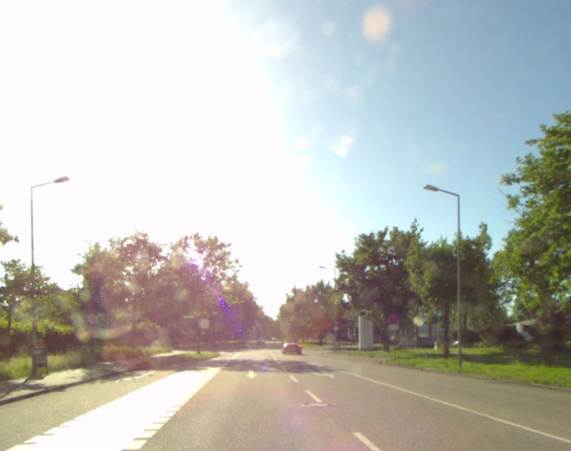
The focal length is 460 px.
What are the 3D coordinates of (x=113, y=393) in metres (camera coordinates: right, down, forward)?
(-5.59, 5.30, 13.72)

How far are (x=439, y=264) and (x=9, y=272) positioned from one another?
2481 cm

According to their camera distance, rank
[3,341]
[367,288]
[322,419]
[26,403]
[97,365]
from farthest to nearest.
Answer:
[367,288] > [97,365] > [3,341] > [26,403] > [322,419]

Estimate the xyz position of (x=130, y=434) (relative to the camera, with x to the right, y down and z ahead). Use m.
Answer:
(-2.81, 3.70, 7.54)

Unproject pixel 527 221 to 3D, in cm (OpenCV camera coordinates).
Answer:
(903, 4, 1882)

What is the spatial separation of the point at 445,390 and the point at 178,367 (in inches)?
657

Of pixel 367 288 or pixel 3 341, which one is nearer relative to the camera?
pixel 3 341

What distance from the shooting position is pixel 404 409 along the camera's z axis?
10.1 meters

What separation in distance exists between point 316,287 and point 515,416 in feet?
211

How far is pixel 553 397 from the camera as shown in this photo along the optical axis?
12978 mm

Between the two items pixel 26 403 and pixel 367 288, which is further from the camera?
pixel 367 288

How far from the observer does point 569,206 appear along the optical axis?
1521 centimetres

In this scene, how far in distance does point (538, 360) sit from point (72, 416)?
926 inches

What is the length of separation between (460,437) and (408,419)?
1.67 meters

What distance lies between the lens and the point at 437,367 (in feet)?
74.8

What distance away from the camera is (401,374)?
20.1 metres

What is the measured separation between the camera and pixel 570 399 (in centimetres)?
1287

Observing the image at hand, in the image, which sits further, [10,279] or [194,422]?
[10,279]

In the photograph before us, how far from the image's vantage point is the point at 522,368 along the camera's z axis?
20.3 m

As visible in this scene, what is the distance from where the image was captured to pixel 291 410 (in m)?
9.81

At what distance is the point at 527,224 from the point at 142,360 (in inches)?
981

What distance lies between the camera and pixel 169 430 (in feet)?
25.4

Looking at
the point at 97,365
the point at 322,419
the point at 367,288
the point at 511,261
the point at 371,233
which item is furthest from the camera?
the point at 371,233
